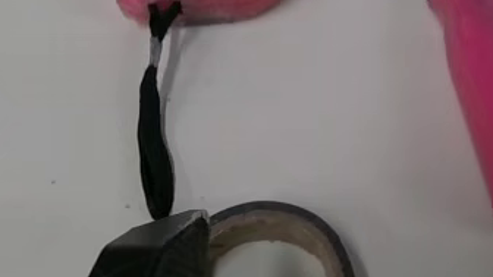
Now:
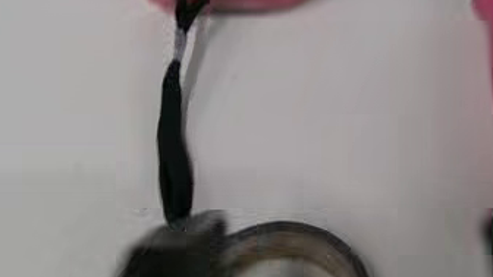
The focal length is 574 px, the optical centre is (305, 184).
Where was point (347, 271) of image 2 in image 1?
[323, 245]
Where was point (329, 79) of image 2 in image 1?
[297, 76]
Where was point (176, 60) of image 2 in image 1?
[152, 66]
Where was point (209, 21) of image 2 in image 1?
[182, 32]
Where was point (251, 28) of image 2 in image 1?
[222, 35]
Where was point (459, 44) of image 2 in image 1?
[417, 38]
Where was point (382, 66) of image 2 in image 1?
[346, 62]
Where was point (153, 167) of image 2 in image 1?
[134, 165]
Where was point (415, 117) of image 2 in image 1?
[380, 105]
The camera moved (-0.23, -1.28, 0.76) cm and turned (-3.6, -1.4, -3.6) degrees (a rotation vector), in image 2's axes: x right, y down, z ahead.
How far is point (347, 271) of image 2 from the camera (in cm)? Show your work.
In image 1: (323, 245)
Lens distortion: small
With the camera's turn undone = (323, 245) rotated by (3.6, 1.4, 3.6) degrees = (334, 210)
Disparity in y = 210 - 271 = -61 px
Pixels from centre = 210 - 184 = 26 px
Depth = (focal length * move down - pixels from centre * move ahead) / disparity = (574 * (-1.28) - 26 * 0.76) / (-61) = (-734.72 - 19.76) / (-61) = -754.48 / (-61) = 12.4 cm
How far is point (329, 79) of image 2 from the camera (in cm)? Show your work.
In image 1: (297, 76)
Lens distortion: small
With the camera's turn undone = (297, 76) rotated by (3.6, 1.4, 3.6) degrees = (319, 38)
Disparity in y = 38 - 79 = -41 px
Pixels from centre = 38 - 184 = -146 px
Depth = (focal length * move down - pixels from centre * move ahead) / disparity = (574 * (-1.28) - (-146) * 0.76) / (-41) = (-734.72 - (-110.96)) / (-41) = -623.76 / (-41) = 15.2 cm
